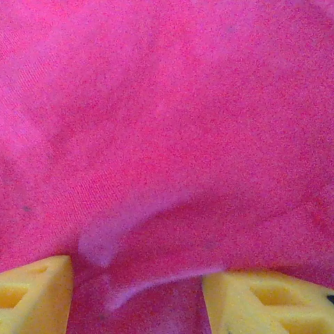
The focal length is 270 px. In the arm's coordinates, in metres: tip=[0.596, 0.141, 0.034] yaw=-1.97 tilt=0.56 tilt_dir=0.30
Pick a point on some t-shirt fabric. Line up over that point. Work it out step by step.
T-shirt fabric: at (134, 124)
Where the gripper would land: (137, 267)
Gap right in the picture ≈ 0.000 m
Gap up in the picture ≈ 0.048 m
Picture right, in the arm's axes = (cos(yaw), sin(yaw)) = (cos(-1.97), sin(-1.97)) = (-0.389, -0.921)
Picture up, in the arm's axes = (-sin(yaw), cos(yaw)) = (0.921, -0.389)
Move = gap right × picture right + gap up × picture up = 0.000 × (-0.389, -0.921) + 0.048 × (0.921, -0.389) = (0.044, -0.019) m
New position = tip + move = (0.596, 0.141) + (0.044, -0.019) = (0.640, 0.122) m
Length of the move = √(0.044² + (-0.019)²) = 0.048 m
Lined up to begin with (within 0.02 m)? 0.048 ≥ 0.02, so no
